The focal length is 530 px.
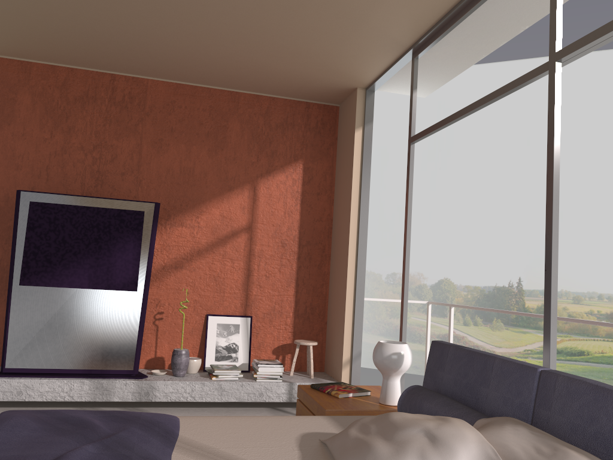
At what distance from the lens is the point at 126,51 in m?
4.76

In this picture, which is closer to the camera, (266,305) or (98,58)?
(98,58)

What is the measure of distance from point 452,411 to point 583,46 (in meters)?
1.75

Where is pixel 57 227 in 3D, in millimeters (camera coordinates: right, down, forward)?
(-2186, -24, 4665)

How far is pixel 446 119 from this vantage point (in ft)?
12.3

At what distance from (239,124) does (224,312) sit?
76.8 inches

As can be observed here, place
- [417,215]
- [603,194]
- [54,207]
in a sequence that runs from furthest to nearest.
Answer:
[417,215] > [603,194] > [54,207]

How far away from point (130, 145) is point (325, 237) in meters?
2.20

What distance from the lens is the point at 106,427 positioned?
2.11 meters

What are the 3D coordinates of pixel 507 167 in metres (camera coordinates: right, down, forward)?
(7.88, -2.45, 20.76)

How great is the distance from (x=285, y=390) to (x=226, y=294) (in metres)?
1.15

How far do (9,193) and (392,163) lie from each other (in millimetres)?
19132

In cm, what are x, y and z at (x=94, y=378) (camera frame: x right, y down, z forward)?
(-181, 128, 455)

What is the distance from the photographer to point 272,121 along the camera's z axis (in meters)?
5.64

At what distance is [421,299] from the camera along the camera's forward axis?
851 inches

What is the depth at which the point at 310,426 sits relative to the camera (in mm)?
2416

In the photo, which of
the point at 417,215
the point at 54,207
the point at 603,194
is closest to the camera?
the point at 54,207

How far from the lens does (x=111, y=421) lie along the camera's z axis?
7.22 feet

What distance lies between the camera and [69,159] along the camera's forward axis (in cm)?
511

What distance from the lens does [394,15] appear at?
382cm

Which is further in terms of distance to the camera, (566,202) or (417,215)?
(417,215)

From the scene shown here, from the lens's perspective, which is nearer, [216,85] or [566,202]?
[216,85]

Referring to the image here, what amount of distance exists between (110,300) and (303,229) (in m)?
2.05
